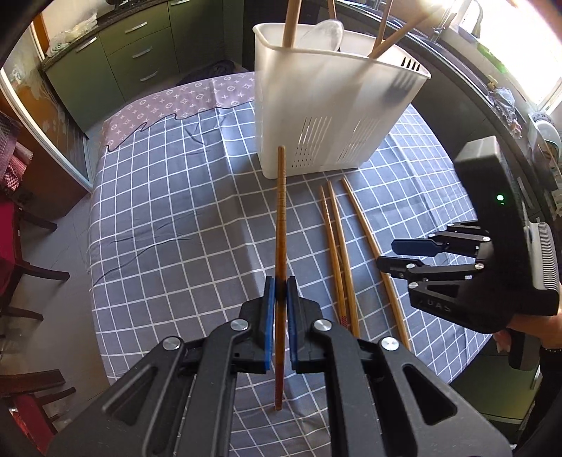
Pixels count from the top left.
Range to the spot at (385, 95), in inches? Roughly 5.4in
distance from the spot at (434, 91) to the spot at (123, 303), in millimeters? Roughly 967mm
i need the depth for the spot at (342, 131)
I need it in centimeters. Roughly 17.8cm
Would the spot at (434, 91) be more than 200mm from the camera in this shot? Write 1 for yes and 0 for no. 1
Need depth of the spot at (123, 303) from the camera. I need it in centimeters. Roughly 17.9cm
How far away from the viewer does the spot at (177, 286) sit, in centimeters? Roughly 19.3cm
